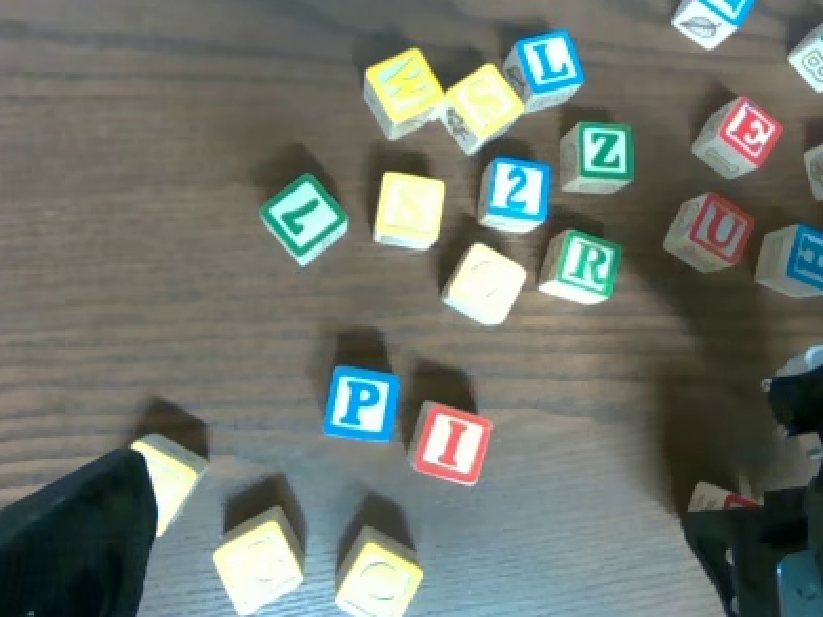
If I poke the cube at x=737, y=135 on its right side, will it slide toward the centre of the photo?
yes
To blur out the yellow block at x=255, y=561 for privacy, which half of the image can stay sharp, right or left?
right
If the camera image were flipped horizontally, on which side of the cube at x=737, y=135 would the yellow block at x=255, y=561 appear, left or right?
right
